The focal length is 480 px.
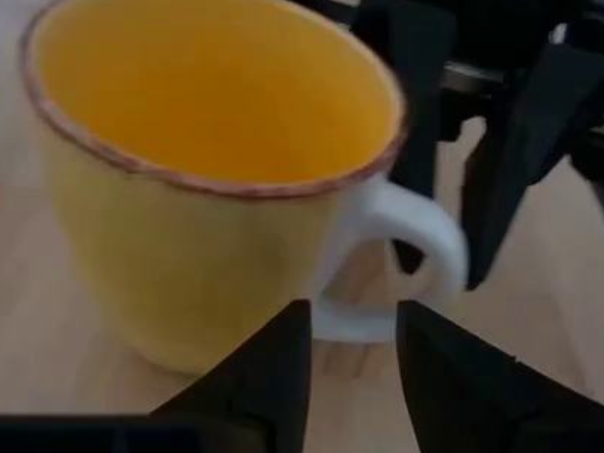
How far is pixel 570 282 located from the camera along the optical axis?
25.0 cm

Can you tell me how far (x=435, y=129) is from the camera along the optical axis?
0.135m

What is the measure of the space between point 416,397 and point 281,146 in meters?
0.087

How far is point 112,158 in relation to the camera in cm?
8.3

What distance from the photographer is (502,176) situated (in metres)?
0.132

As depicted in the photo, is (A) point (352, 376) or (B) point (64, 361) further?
(A) point (352, 376)

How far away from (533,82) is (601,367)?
149 millimetres

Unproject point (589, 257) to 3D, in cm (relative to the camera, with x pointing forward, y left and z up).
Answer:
(26.8, -16.5, -1.8)

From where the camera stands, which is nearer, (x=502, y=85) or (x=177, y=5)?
(x=177, y=5)

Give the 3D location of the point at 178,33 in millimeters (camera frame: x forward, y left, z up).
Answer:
(132, 33, 52)

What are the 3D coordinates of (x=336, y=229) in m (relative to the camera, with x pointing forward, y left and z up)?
(0.107, -0.008, -0.001)

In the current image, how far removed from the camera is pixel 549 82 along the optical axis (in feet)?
0.471

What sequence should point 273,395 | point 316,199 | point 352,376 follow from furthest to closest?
1. point 352,376
2. point 316,199
3. point 273,395

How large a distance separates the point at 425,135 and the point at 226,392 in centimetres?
9.6

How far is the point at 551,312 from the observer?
0.759ft

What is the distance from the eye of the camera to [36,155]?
0.725 ft

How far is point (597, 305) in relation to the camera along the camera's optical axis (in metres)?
0.244

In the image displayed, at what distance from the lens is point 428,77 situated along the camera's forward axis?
0.457 feet

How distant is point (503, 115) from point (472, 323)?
108 millimetres

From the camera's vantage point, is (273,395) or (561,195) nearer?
(273,395)

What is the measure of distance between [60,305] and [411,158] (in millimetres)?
131

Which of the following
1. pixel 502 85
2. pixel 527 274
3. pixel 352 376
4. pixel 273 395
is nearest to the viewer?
pixel 273 395

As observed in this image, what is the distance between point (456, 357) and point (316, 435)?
103 millimetres
